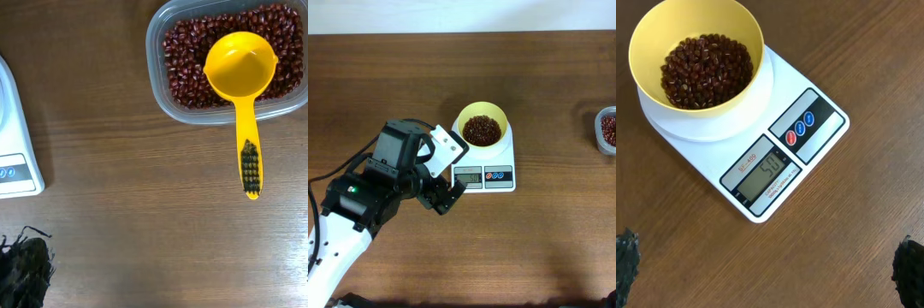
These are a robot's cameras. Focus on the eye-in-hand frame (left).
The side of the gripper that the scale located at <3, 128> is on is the left.
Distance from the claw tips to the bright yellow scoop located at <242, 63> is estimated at 22 centimetres.
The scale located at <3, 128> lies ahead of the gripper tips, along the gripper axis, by 26 centimetres.
